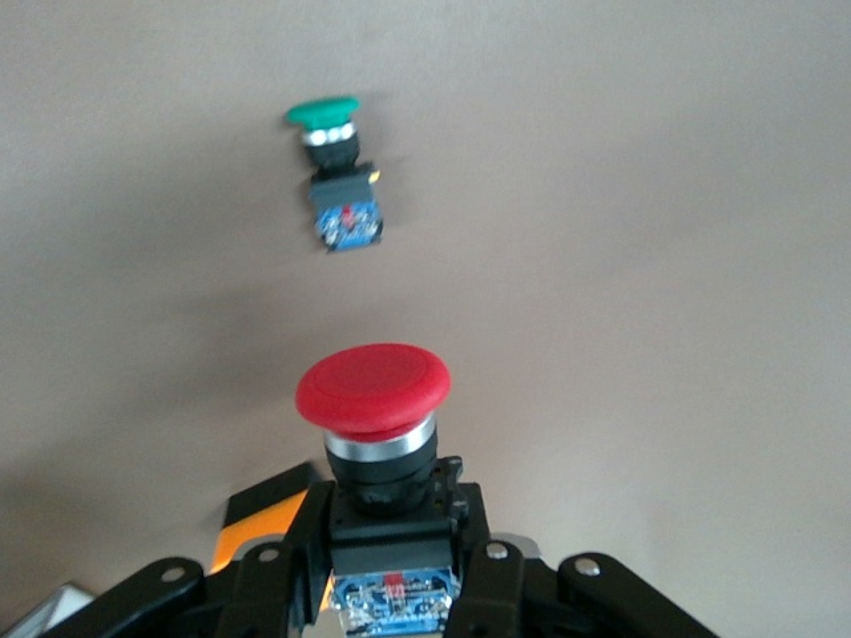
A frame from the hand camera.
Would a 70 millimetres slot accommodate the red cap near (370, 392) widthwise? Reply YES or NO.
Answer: YES.
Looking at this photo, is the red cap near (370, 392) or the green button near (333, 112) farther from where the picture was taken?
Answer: The green button.
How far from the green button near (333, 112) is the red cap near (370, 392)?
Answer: 0.188 metres.
